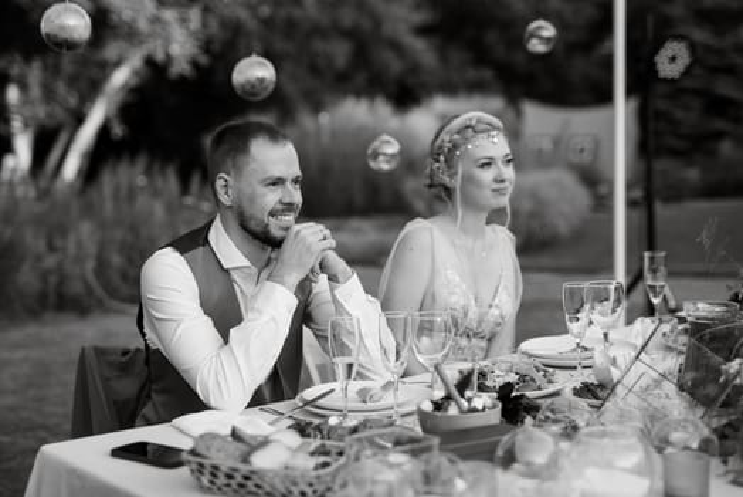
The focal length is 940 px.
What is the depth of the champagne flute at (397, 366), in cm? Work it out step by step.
Opposite edges: (395, 311), (395, 422)
True span: about 23.7 cm
Span in the image = 422 - 311 = 111 px
Depth = focal length * true span / span in the image = 940 * 23.7 / 111 = 200.7 cm
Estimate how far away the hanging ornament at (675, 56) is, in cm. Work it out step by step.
Opposite edges: (673, 37), (673, 79)
True span: about 17.2 cm
Span in the image = 79 - 37 = 42 px
Depth = focal length * true span / span in the image = 940 * 17.2 / 42 = 385.0 cm
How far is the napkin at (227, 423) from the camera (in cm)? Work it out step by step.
Opposite edges: (171, 425), (267, 421)
True span: about 20.5 cm
Span in the image = sqrt((267 - 171)^2 + (425 - 421)^2) = 96 px
Depth = focal length * true span / span in the image = 940 * 20.5 / 96 = 200.7 cm
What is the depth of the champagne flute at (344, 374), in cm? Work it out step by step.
Opposite edges: (342, 315), (342, 420)
True span: about 22.2 cm
Span in the image = 420 - 315 = 105 px
Depth = focal length * true span / span in the image = 940 * 22.2 / 105 = 198.7 cm
